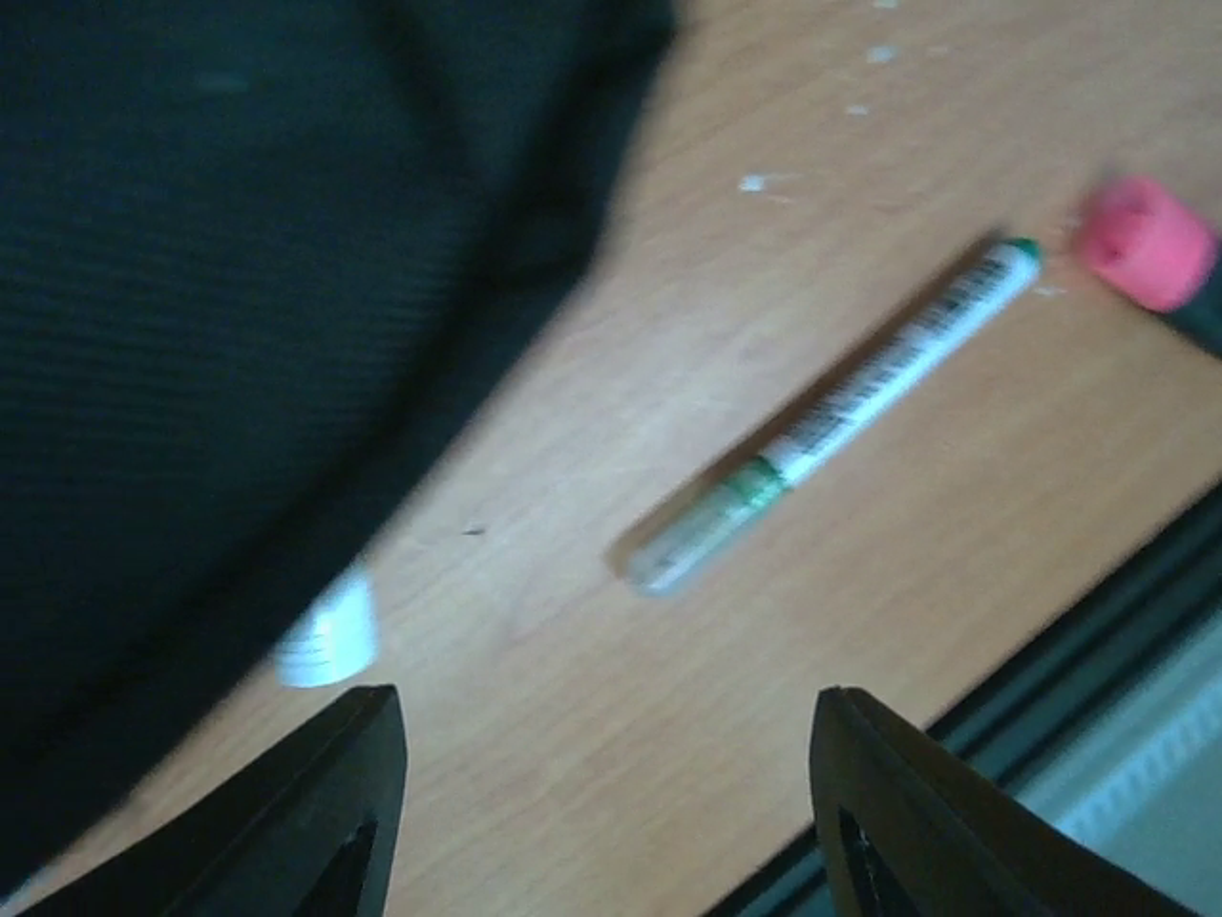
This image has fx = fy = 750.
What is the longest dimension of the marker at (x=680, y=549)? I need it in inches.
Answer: 5.2 inches
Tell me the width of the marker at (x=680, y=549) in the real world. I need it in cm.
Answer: 1.2 centimetres
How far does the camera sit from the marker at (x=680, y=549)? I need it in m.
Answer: 0.176 metres
